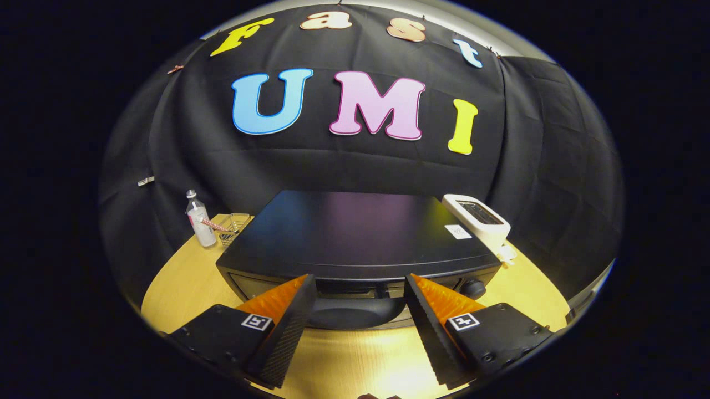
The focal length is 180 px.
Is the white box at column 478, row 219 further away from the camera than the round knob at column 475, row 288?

yes

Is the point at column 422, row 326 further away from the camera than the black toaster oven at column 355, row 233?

no

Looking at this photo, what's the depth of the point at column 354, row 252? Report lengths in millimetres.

165mm

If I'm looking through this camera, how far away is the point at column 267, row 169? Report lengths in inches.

23.3in

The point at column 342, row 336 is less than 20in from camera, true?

yes

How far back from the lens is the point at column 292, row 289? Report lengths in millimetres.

108mm

